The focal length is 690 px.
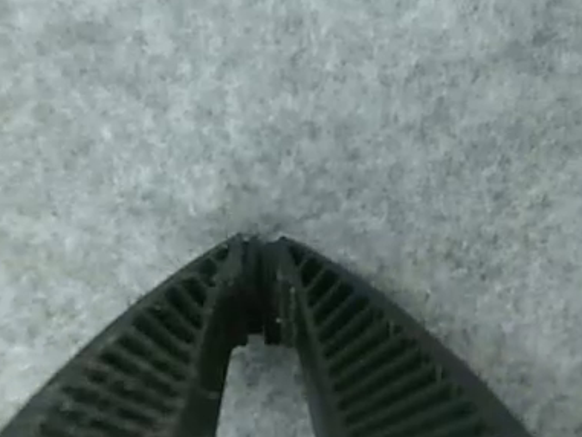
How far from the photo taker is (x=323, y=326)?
10.3 cm

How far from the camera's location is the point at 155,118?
4.48 inches

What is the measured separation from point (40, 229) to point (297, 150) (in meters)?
0.04

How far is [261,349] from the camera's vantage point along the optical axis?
12.2 centimetres

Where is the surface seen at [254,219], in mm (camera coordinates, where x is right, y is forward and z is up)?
(-6, 117, 0)

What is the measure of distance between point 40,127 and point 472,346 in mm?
82

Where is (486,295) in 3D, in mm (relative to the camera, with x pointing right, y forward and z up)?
(34, 120, -13)

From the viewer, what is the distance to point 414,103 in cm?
11.4

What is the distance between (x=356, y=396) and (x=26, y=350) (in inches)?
2.35

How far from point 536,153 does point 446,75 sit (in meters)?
0.02

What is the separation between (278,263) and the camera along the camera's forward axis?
11.3 cm

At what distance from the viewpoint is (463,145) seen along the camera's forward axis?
0.12m

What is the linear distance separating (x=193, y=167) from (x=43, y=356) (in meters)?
0.04

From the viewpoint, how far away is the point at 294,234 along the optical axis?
0.12 metres

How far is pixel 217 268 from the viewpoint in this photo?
11.1 cm

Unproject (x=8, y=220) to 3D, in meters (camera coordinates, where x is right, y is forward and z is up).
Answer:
(-0.046, 0.117, 0.000)

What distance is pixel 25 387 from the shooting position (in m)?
0.12

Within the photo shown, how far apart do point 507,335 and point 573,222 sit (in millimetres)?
23
